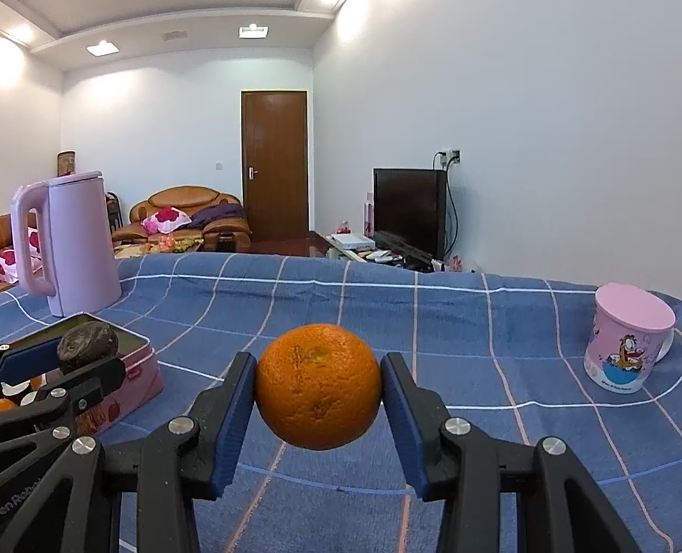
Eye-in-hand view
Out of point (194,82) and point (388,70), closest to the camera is point (388,70).
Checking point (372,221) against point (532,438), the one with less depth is point (532,438).
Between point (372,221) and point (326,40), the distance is 8.4 ft.
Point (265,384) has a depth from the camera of 0.3 ft.
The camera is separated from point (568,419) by 0.7 ft.
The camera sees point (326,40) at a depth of 10.7 ft.
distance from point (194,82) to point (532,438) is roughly 15.5 ft
